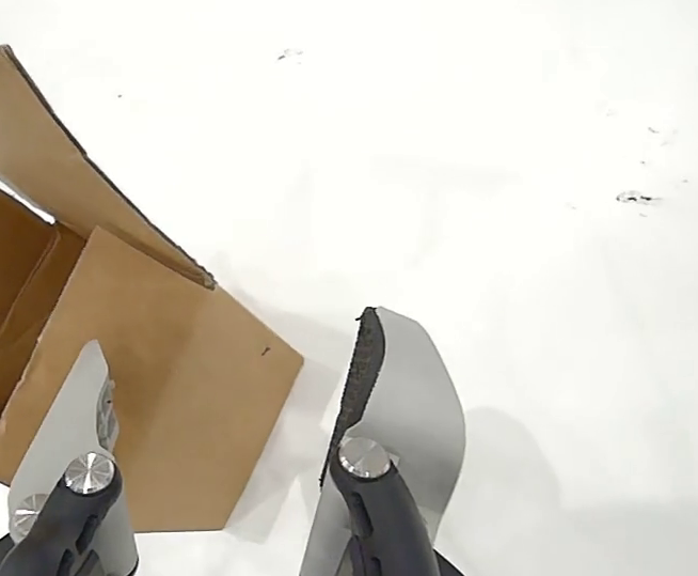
The carton at (183, 360) is at a depth of 15.3 centimeters.
The spot at pixel (510, 323) is at a depth of 19.6 centimeters.
The spot at pixel (82, 386) is at a depth of 10.1 centimeters.
